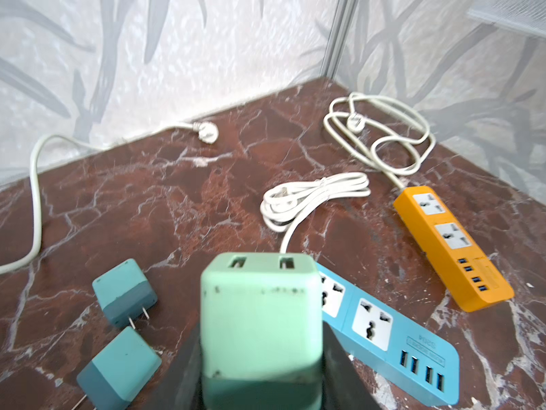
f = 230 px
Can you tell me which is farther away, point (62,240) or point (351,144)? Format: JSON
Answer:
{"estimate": "point (351,144)"}
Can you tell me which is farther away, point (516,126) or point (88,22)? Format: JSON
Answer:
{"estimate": "point (516,126)"}
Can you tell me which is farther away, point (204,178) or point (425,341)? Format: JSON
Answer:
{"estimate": "point (204,178)"}
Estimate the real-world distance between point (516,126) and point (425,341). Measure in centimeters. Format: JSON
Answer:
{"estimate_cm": 46.7}
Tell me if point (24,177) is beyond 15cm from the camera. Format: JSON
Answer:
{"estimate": true}
